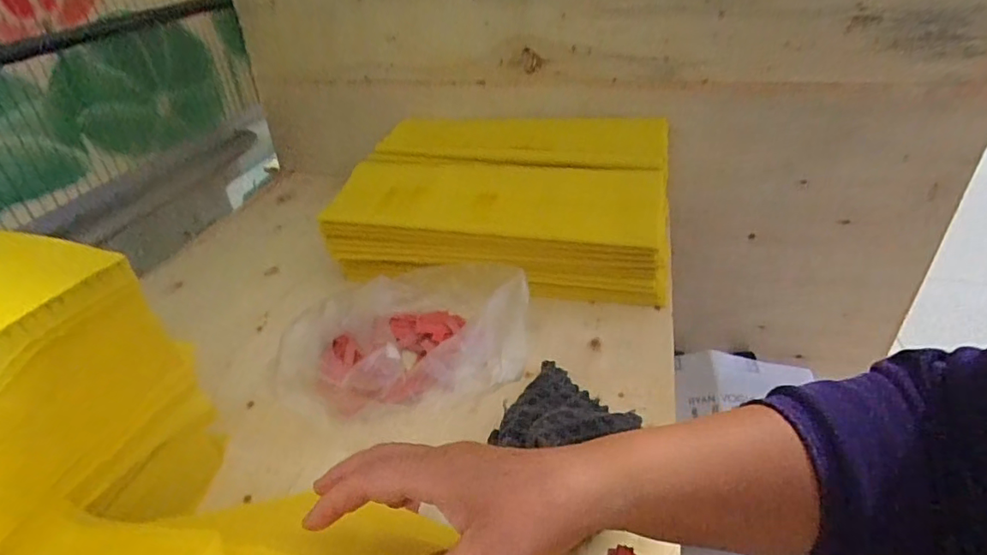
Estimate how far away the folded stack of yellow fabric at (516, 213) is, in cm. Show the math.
Edge pixels: (318, 217), (668, 217)
Physical size ≈ 42.6 cm
Apparent size = 668 - 318 = 350 px
Focal length ≈ 540 px
Depth = focal length * physical size / apparent size = 540 * 42.6 / 350 = 65.7 cm
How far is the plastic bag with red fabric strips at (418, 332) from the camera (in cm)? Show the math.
Edge pixels: (276, 361), (528, 322)
Physical size ≈ 23.0 cm
Apparent size = sqrt((528 - 276)^2 + (361 - 322)^2) = 255 px
Depth = focal length * physical size / apparent size = 540 * 23.0 / 255 = 48.7 cm
